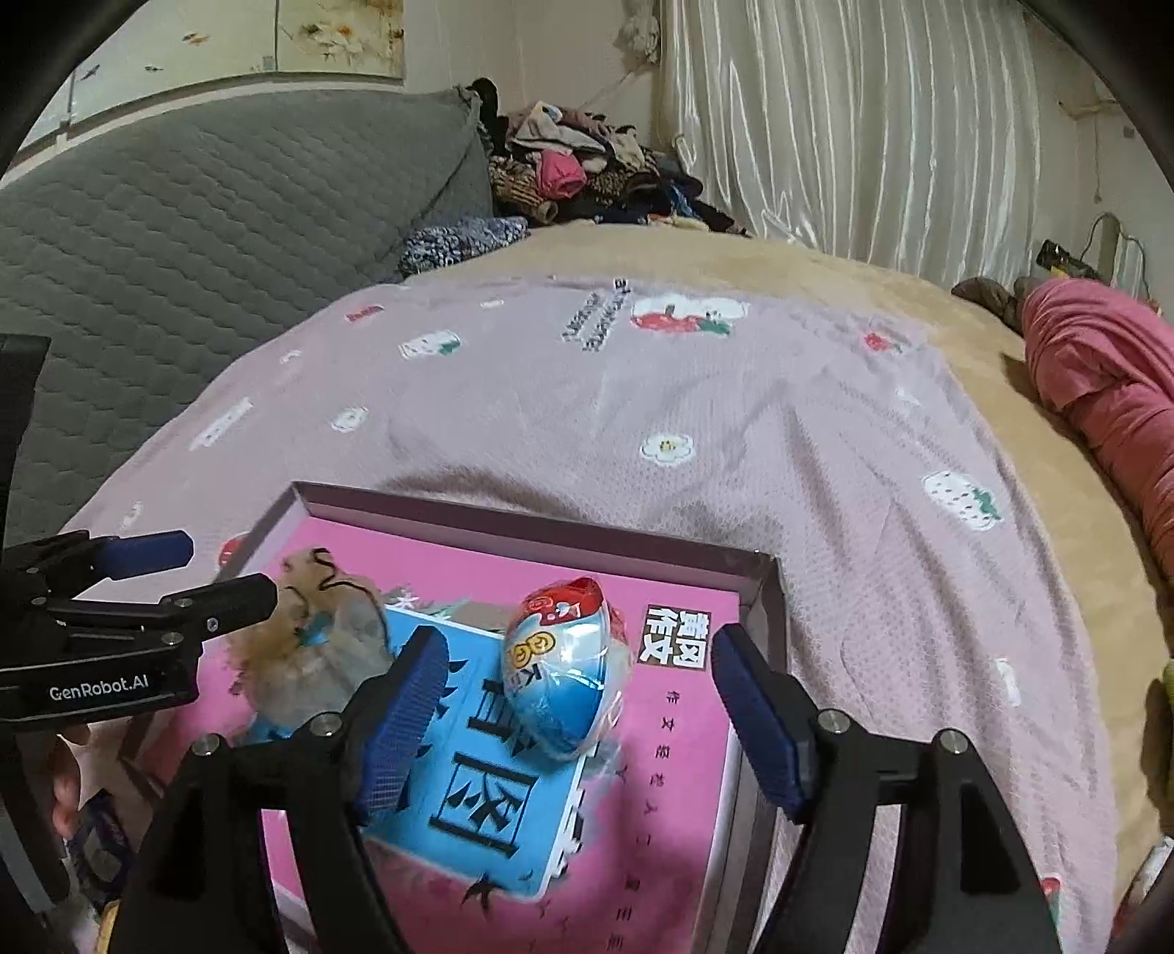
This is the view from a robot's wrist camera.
Question: Could you tell me the width of the toy egg near 564,650, in centimetres?
Answer: 4.9 centimeters.

Question: Depth of the grey quilted headboard near 254,253 from the viewer, in centimetres?
Answer: 55.8 centimeters.

Question: Could you estimate how far the toy egg near 564,650 is from the camera, in centimetres?
Answer: 15.1 centimeters.

